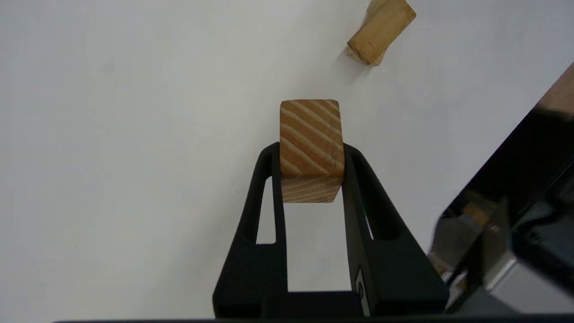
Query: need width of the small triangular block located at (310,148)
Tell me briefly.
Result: Just about 0.024m.
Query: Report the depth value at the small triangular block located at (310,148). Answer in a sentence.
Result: Its depth is about 0.110m.
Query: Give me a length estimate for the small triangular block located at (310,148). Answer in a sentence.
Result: It comes to about 0.045m.
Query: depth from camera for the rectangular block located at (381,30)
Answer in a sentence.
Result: Its depth is about 0.273m.
